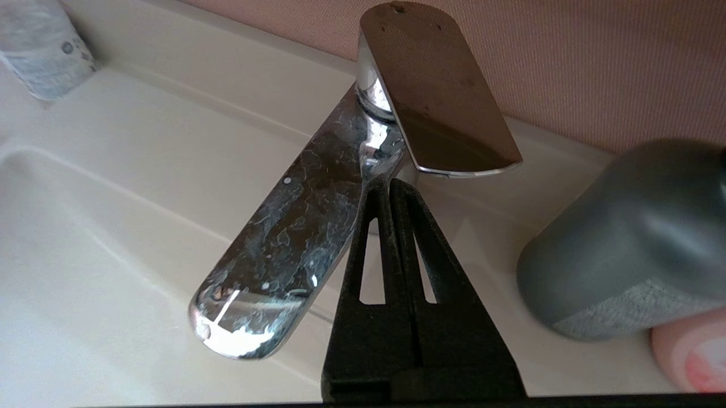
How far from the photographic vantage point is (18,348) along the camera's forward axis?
30.6 centimetres

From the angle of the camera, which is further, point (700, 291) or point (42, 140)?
point (42, 140)

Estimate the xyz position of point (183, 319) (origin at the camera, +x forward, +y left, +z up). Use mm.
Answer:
(340, 169, -107)

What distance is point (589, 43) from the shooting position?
0.612ft

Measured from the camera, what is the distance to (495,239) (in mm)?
267

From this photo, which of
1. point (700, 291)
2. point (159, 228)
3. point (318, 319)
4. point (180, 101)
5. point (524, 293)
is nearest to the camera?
point (700, 291)

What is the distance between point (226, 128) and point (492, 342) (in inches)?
12.12

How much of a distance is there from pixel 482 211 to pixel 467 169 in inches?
6.64

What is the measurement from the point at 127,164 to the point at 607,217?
1.110 feet

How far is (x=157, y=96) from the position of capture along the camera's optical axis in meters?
0.34

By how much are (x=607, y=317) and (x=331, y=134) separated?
0.16 meters

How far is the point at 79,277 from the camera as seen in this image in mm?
335

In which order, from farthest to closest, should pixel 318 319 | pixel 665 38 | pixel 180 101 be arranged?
pixel 180 101 → pixel 318 319 → pixel 665 38

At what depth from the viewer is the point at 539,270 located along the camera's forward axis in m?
0.21

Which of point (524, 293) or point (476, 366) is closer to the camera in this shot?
point (476, 366)

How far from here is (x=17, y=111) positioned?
15.50 inches

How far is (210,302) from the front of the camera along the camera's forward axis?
13.1 cm

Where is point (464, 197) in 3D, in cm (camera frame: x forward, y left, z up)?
(27.9, -7.7, 0.6)

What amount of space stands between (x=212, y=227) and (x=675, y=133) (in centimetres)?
30.3

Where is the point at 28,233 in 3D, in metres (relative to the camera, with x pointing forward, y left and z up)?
(0.321, 0.299, -0.025)

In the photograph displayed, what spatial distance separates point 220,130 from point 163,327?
190 mm

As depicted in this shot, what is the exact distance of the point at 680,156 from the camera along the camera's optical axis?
0.15 metres

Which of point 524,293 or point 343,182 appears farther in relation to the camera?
point 524,293
